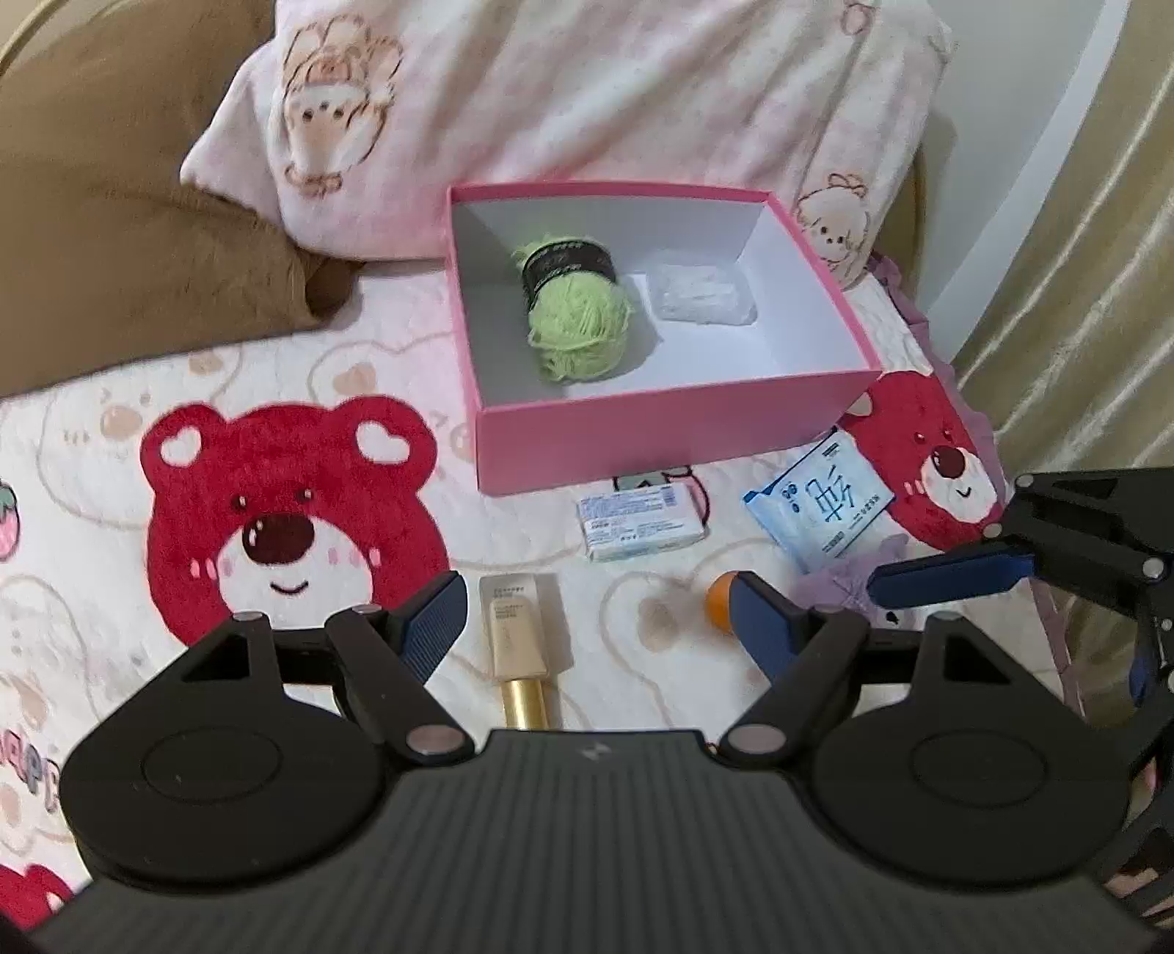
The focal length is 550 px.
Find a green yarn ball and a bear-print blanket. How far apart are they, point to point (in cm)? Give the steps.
Green yarn ball: at (580, 312), depth ≈ 38.0 cm
Bear-print blanket: at (295, 478), depth ≈ 34.3 cm
Gap in the image plane ≈ 23.0 cm
Depth gap = 38.0 − 34.3 = 3.7 cm
Total distance = √(gap in the image plane² + depth gap²) = √(23.0² + 3.7²) = 23.3 cm
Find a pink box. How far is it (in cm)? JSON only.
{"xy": [695, 392], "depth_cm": 31.9}
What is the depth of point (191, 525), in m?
0.305
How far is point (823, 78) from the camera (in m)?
0.377
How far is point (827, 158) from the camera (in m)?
0.425
